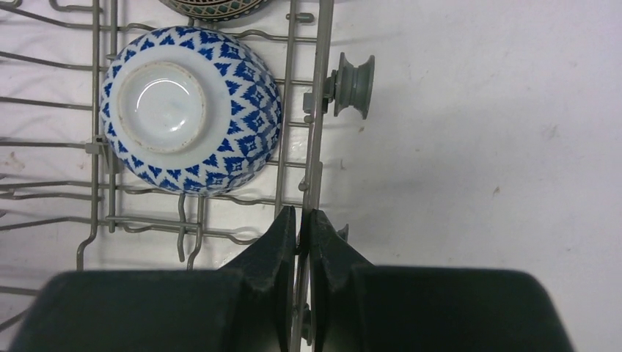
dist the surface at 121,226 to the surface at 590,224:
13.7 in.
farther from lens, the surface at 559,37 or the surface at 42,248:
The surface at 42,248.
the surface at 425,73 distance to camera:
8.7 in.
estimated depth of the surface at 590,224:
8.8 in.
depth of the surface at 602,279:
9.0 in.
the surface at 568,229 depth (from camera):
8.9 in.
